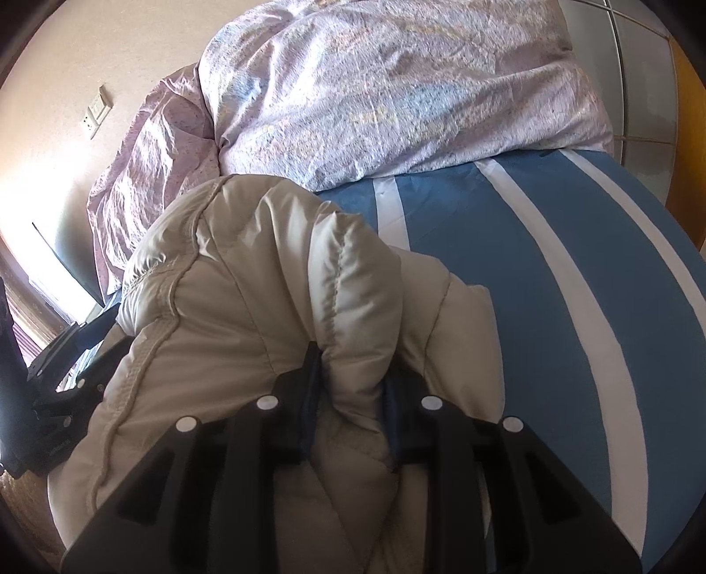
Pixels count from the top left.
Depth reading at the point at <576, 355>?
Roughly 113 mm.

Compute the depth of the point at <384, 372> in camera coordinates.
Roughly 94 mm.

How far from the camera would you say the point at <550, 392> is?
Roughly 109 mm.

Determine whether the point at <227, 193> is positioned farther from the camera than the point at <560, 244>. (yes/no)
No.

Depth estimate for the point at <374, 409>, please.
Roughly 90 mm.

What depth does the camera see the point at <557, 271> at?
Roughly 151 mm.

